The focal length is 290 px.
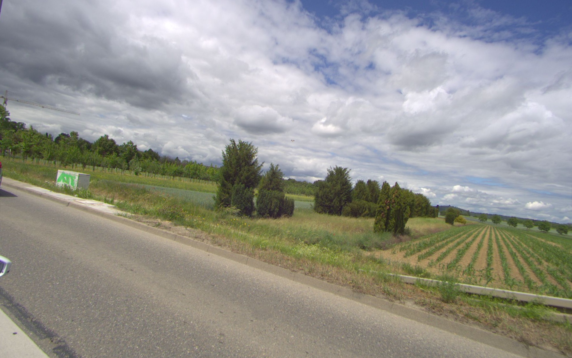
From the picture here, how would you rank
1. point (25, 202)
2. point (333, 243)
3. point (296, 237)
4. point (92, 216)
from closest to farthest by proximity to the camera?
point (92, 216) → point (25, 202) → point (333, 243) → point (296, 237)

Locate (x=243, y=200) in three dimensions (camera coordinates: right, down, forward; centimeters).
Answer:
(-276, 80, 1862)

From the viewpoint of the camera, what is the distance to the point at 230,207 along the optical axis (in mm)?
20716

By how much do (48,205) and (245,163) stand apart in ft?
42.4

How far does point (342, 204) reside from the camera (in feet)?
108

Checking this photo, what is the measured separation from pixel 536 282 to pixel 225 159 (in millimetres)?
19147

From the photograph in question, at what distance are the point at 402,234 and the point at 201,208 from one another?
55.8 ft

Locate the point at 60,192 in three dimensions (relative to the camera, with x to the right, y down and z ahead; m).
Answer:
(-8.59, 0.20, 11.14)

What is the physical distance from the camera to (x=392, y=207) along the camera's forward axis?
2208 centimetres

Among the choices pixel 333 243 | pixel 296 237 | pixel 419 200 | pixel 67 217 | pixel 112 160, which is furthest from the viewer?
pixel 419 200

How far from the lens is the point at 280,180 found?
24037 mm

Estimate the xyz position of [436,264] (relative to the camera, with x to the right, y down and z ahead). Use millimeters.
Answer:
(7632, 3806, 15047)

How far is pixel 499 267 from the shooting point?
17.1 meters

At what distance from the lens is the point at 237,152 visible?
67.3 feet

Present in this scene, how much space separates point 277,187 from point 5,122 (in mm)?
74308

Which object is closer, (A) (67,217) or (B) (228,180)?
(A) (67,217)

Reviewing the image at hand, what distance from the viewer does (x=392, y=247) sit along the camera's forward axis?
19341mm

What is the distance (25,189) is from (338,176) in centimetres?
2826

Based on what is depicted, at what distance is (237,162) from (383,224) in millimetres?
11495

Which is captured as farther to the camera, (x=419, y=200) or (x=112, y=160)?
(x=419, y=200)

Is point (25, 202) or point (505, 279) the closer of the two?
point (25, 202)

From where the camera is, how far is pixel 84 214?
26.4 ft

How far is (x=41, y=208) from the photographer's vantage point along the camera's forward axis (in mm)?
8200
